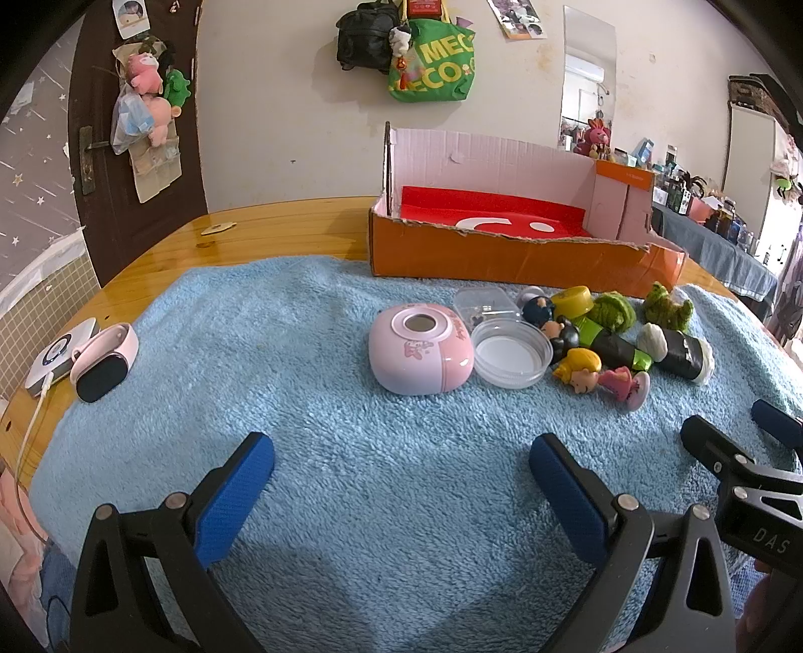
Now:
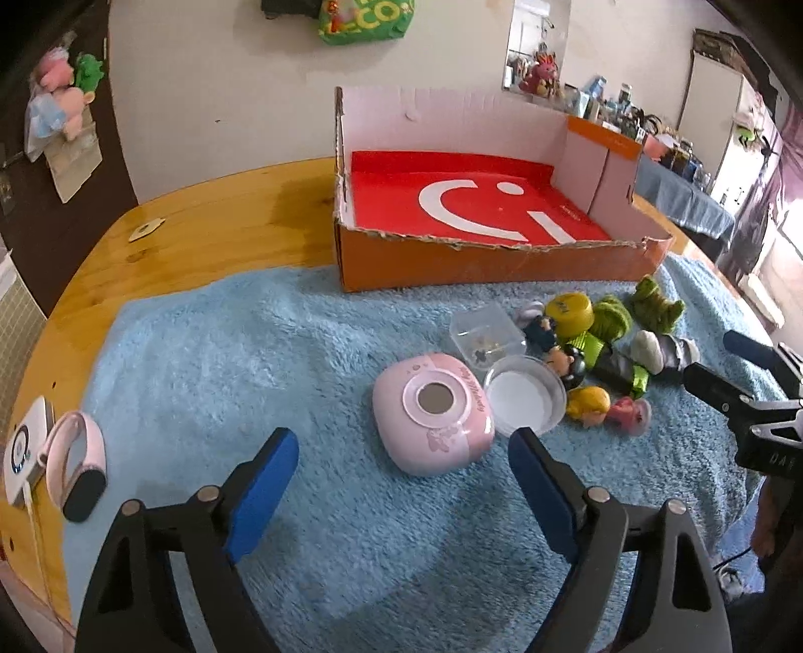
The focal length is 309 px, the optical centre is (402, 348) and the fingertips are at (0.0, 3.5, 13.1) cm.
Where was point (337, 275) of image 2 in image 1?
[369, 262]
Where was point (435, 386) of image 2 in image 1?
[423, 317]
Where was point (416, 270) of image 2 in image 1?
[433, 259]
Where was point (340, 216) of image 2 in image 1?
[374, 208]
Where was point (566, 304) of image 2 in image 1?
[566, 293]
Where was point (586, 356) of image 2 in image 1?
[583, 334]
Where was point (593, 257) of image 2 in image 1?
[597, 260]
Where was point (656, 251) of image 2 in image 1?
[666, 264]
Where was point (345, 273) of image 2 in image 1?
[374, 256]
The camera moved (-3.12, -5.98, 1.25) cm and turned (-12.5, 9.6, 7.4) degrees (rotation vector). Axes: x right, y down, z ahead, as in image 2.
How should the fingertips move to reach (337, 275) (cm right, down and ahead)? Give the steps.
Match in image 1: (369, 262)
Lens distortion: small
With the camera's turn undone = (369, 262) rotated by (12.5, -9.6, -7.4) degrees = (292, 188)
Parallax in y = 188 - 275 = -87 px
Pixels from centre = 188 - 348 = -160 px
Depth = (focal length * move down - pixels from centre * move ahead) / parallax = (309 * (-5.98) - (-160) * 1.25) / (-87) = (-1847.82 - (-200)) / (-87) = -1647.82 / (-87) = 18.9 cm
Right of the camera ~ -4.2 cm
Down from the camera ~ -4.7 cm
Offset = (right, down, depth) - fingertips = (-4.2, -4.7, 18.9) - (0.0, 3.5, 13.1) = (-4.2, -8.2, 5.8) cm
Between the fingers? no
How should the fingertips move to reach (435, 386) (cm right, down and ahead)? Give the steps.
Match in image 1: (423, 317)
Lens distortion: small
With the camera's turn undone = (423, 317) rotated by (12.5, -9.6, -7.4) degrees = (362, 247)
Parallax in y = 247 - 386 = -139 px
Pixels from centre = 247 - 348 = -101 px
Depth = (focal length * move down - pixels from centre * move ahead) / parallax = (309 * (-5.98) - (-101) * 1.25) / (-139) = (-1847.82 - (-126.25)) / (-139) = -1721.57 / (-139) = 12.4 cm
Right of the camera = (x - centre x) * depth / focal length = (435 - 402) * 12.4 / 309 = 1.3 cm
Down from the camera = (y - centre y) * depth / focal length = (386 - 348) * 12.4 / 309 = 1.5 cm
Offset = (right, down, depth) - fingertips = (1.3, 1.5, 12.4) - (0.0, 3.5, 13.1) = (1.3, -2.0, -0.7) cm
Between the fingers? no
